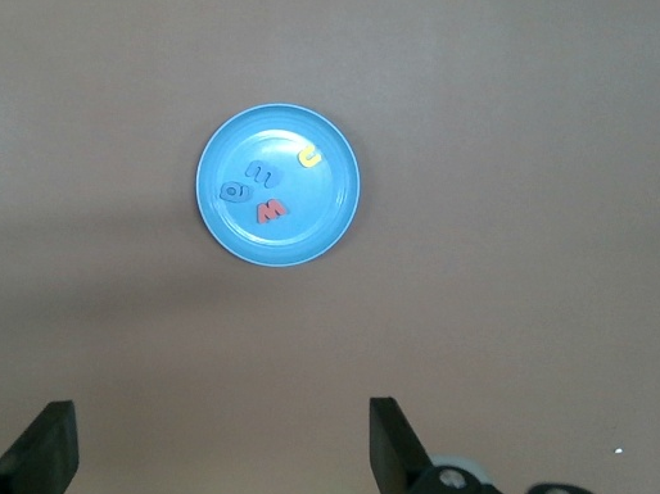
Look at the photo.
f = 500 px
the blue plate range from camera - 0.613 m.
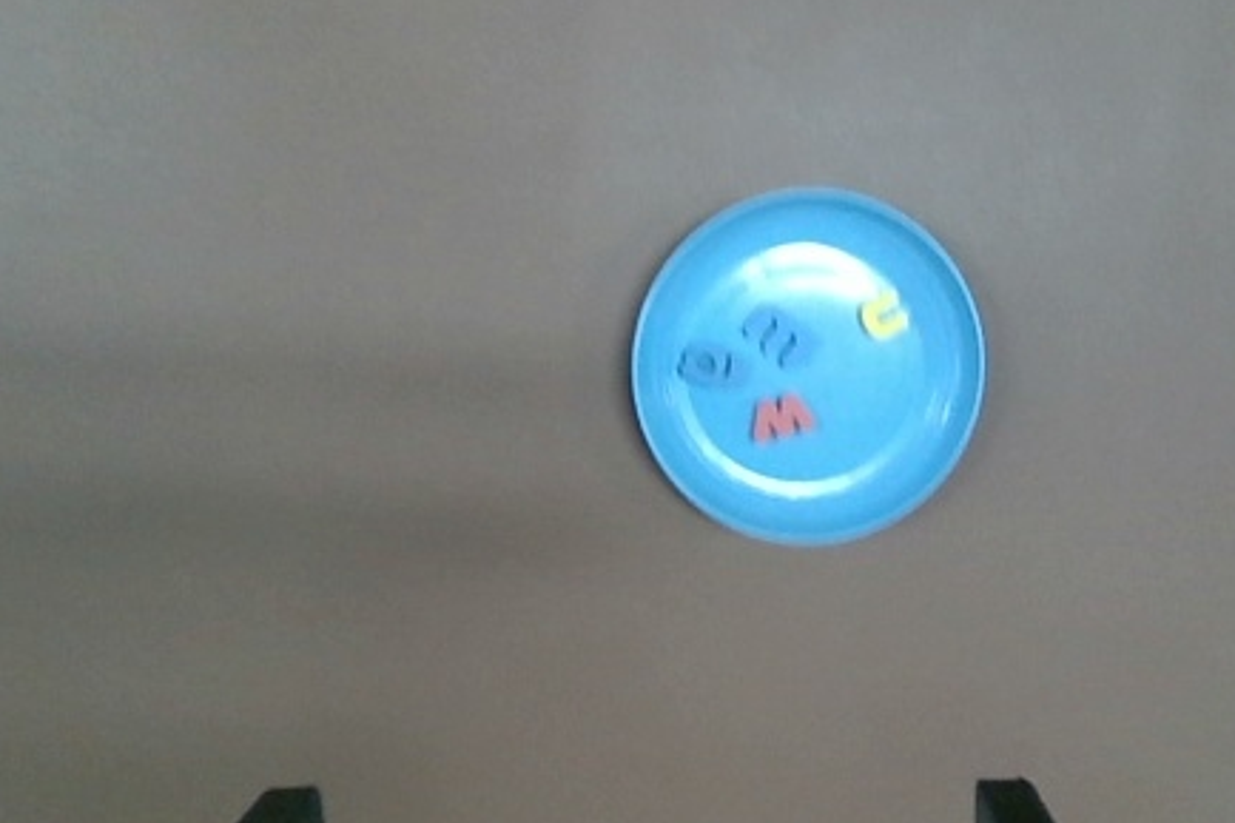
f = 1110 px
the blue plate range from camera - 0.628 m.
